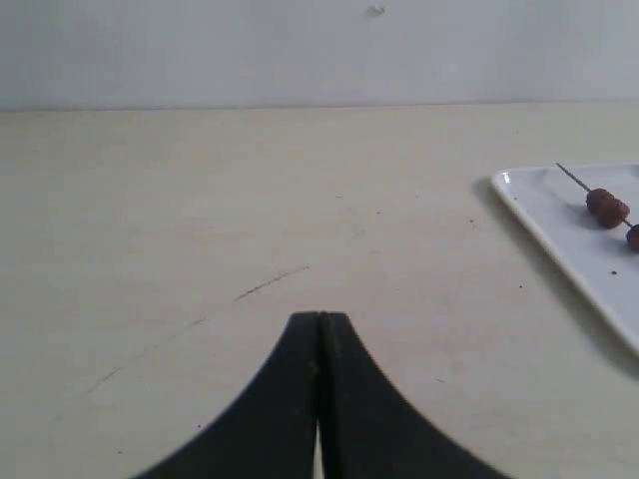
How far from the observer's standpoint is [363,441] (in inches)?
2.63

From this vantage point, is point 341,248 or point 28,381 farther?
point 341,248

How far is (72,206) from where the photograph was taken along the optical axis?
1.545 feet

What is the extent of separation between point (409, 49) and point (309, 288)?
0.412 m

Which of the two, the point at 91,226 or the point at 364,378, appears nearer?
the point at 364,378

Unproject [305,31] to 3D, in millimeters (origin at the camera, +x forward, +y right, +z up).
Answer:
(630, -17, 237)

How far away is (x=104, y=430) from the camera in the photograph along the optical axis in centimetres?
28.3

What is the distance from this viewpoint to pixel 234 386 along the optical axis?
0.307 meters

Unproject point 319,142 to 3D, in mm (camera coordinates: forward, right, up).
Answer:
(593, 1, 91)

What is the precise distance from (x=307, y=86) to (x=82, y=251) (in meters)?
0.378

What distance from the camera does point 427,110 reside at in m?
0.679

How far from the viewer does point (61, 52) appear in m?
0.621

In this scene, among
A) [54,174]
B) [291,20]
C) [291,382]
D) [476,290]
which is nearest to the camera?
[291,382]

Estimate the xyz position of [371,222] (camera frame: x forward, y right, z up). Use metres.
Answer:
(0.455, 0.050, -0.005)

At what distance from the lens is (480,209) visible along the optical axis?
0.475 m

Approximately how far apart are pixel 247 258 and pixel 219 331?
8.0cm

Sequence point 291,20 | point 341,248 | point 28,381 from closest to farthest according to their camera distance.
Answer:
point 28,381 → point 341,248 → point 291,20

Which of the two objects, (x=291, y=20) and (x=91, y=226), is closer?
(x=91, y=226)

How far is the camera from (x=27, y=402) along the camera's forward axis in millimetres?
296

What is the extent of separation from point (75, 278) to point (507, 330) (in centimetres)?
32.7

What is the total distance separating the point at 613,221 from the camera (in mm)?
447

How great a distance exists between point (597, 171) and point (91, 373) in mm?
515

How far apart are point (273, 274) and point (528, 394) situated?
0.648 feet
